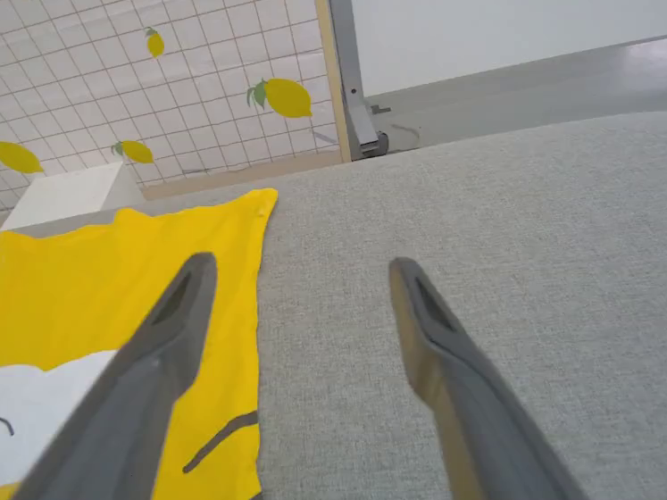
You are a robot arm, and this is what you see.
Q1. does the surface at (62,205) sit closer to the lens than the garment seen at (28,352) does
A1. Nope.

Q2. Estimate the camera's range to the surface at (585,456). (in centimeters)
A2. 20

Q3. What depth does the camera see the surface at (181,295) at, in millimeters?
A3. 94

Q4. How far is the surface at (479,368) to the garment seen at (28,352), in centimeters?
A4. 31

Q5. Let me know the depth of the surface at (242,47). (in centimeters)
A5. 75

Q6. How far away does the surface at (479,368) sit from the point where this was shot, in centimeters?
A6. 8

